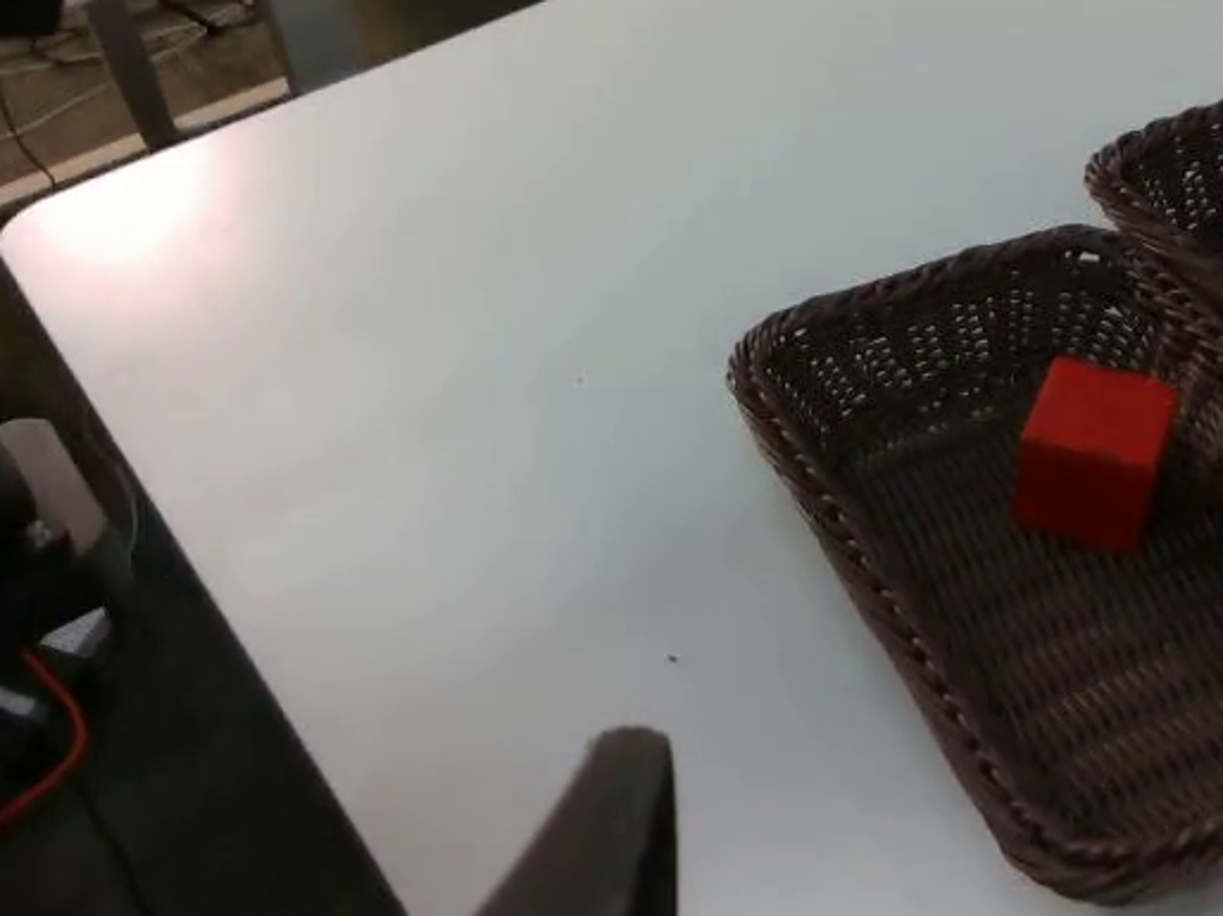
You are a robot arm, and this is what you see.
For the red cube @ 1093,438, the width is 50 mm.
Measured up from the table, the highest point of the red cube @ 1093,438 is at 66 mm.
